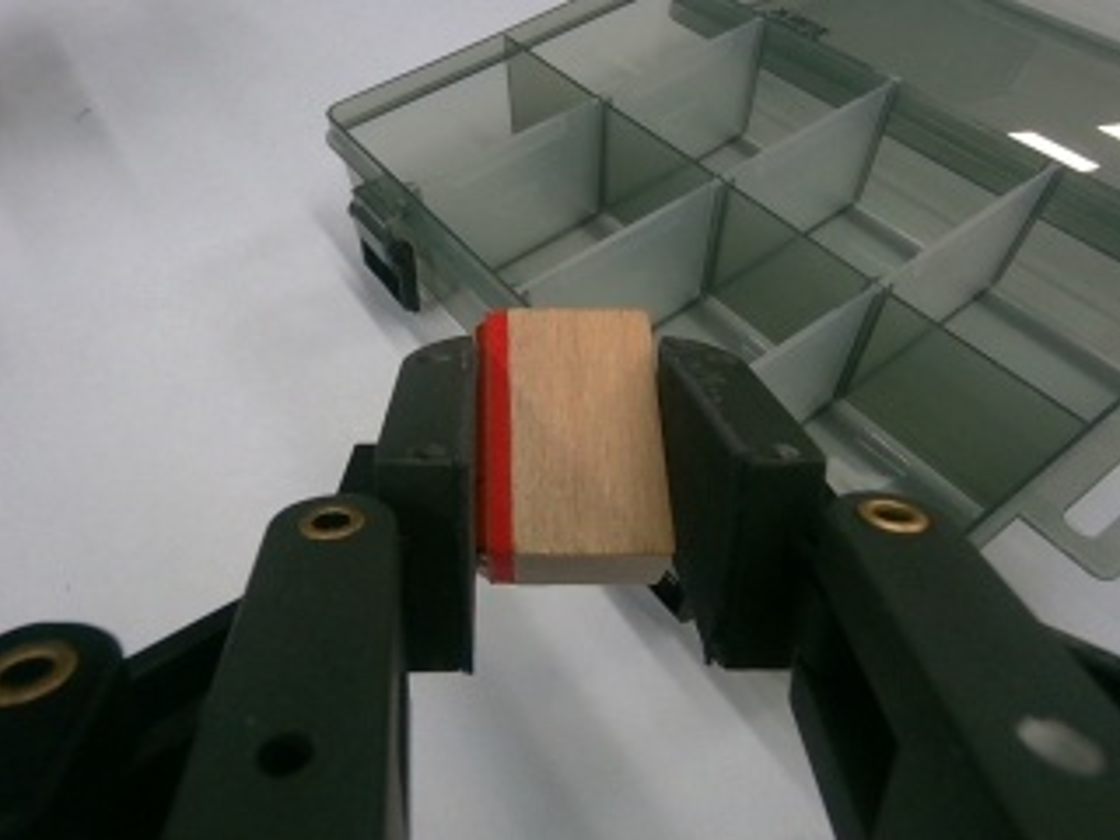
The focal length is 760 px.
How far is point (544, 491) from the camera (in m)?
0.094
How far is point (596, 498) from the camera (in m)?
0.094
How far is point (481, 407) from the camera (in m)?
0.099
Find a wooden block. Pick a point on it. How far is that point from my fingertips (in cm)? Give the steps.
Where the fingertips would meet: pixel (573, 463), depth ≈ 11.2 cm
Wooden block: pixel (572, 481), depth ≈ 9.5 cm
Forward = object depth - fingertip depth = 9.5 - 11.2 = -1.7 cm
Right of the fingertips ≈ -0.2 cm
Down from the fingertips ≈ 0.1 cm
Distance = √(forward² + right² + down²) = √((-1.7)² + (-0.2)² + 0.1²) = 1.7 cm
